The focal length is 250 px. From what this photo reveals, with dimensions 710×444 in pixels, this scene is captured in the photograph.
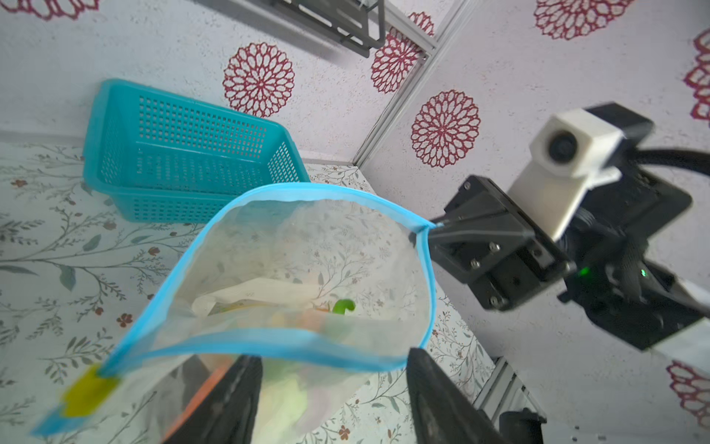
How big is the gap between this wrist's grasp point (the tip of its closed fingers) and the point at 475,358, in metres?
0.706

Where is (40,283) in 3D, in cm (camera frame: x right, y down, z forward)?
(-36.9, 7.6, 31.0)

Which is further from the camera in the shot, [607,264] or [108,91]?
[108,91]

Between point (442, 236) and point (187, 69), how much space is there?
560 millimetres

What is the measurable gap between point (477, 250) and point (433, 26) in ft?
2.439

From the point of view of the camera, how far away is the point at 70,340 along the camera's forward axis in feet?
0.966

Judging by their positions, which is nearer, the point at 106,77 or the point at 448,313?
the point at 106,77

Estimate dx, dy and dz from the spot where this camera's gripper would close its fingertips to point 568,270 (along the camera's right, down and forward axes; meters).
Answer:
(0.169, -0.017, 0.083)

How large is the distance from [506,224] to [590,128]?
71mm

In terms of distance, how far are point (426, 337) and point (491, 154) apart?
2.221 ft

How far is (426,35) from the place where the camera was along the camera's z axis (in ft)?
2.232

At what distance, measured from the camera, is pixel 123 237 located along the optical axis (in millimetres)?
392

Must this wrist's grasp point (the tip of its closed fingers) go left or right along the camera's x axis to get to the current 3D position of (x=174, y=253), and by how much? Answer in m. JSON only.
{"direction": "left", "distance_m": 0.266}

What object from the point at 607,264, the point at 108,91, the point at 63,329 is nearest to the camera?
the point at 607,264

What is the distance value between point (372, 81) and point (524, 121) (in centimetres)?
41.3

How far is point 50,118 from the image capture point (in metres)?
0.433

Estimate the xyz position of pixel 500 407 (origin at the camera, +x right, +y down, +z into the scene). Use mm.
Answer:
(384, 404, 569)

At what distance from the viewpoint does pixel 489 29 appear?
648mm

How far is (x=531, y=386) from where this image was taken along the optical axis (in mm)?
645

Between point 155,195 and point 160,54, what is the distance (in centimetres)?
27.9

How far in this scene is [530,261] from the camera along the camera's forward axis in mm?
196

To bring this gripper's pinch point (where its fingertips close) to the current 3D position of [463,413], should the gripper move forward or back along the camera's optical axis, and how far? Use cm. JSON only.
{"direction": "back", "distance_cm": 3.4}

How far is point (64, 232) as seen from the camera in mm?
356

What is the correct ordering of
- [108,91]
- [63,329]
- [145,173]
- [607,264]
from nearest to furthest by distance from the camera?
[607,264] → [63,329] → [108,91] → [145,173]

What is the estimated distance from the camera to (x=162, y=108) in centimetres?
49.2

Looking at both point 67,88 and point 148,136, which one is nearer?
point 67,88

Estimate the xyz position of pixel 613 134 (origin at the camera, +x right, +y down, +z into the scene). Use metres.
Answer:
(0.159, -0.045, 0.141)
